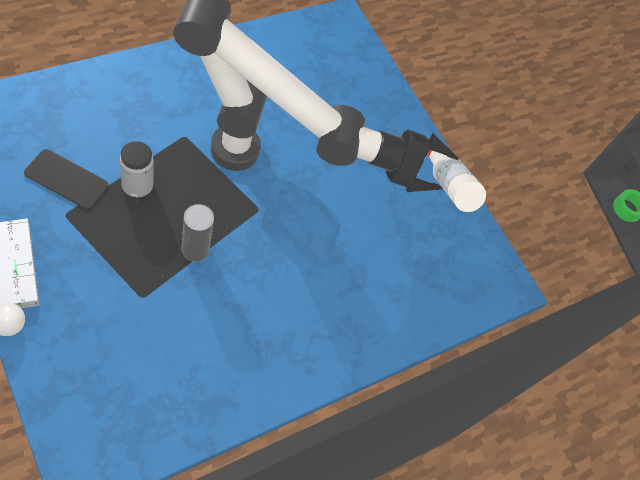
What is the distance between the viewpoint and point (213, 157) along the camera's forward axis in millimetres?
1541

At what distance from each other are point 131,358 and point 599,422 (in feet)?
5.038

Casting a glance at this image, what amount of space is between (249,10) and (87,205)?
1539mm

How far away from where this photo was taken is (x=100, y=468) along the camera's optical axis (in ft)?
4.035

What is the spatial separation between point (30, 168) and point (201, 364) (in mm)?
510

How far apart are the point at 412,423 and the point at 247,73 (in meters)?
0.642

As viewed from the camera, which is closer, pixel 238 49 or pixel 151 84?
pixel 238 49

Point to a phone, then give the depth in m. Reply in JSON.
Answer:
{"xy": [66, 178], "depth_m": 1.452}

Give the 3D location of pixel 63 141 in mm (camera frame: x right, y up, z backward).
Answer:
(-511, 196, -1499)

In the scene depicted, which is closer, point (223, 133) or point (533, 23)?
point (223, 133)

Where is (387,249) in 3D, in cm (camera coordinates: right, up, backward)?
(13.7, -1.9, -152.9)

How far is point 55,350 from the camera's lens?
4.280 feet

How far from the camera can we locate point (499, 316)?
1.507 meters

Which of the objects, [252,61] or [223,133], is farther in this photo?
[223,133]

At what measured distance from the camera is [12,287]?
131.6cm

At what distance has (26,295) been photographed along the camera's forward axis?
4.311 ft

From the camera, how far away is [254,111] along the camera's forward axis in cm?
141.0

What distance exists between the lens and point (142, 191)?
1.452 metres

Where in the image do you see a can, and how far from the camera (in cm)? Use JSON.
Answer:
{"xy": [197, 232], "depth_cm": 132.6}
